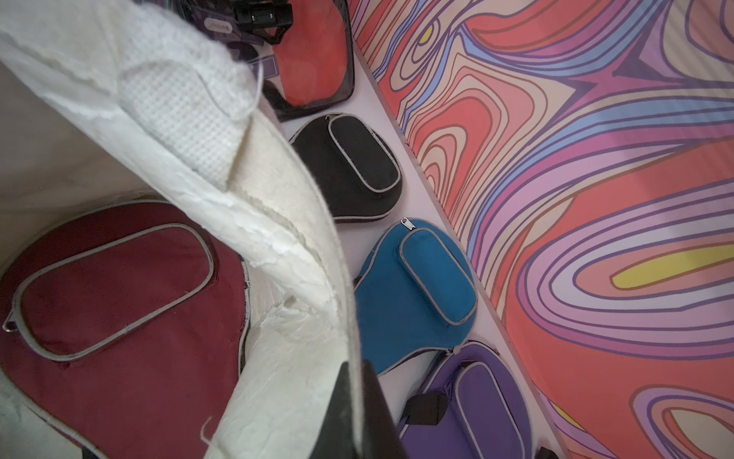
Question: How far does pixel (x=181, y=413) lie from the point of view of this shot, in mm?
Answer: 245 millimeters

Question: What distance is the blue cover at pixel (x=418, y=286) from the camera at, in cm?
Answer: 39 centimeters

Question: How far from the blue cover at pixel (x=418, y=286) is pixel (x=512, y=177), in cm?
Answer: 24 centimeters

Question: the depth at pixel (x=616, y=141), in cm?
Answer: 33 centimeters

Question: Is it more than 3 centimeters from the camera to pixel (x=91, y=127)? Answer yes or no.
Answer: Yes

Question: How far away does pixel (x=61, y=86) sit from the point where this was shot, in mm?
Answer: 77 millimeters

